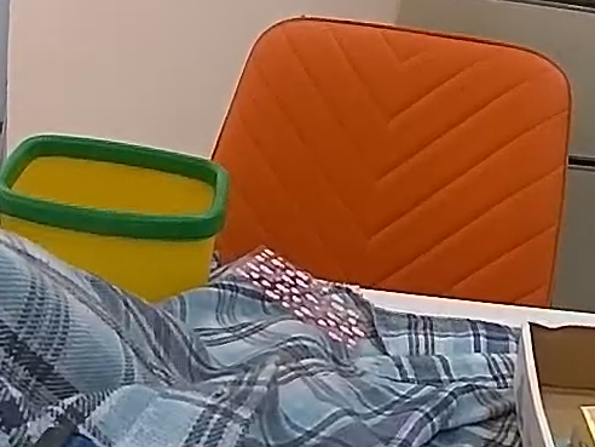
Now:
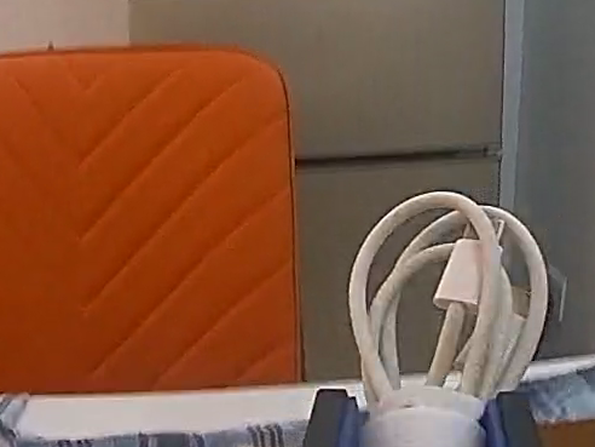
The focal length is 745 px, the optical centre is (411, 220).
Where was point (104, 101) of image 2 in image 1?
[417, 74]
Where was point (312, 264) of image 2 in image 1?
hidden
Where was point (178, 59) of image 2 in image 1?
[483, 52]
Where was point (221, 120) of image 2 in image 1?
[516, 106]
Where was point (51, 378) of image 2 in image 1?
hidden
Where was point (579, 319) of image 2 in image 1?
out of view
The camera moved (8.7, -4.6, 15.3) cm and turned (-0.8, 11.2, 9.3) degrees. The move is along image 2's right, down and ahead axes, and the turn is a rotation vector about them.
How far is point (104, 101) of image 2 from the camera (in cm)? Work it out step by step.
Match in image 1: (417, 74)
Lens distortion: too large to triangulate
Depth by eye ≈ 55.3 cm
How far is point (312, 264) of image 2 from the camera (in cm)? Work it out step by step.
Match in image 1: hidden, so can't triangulate
Depth by eye ≈ 106.1 cm
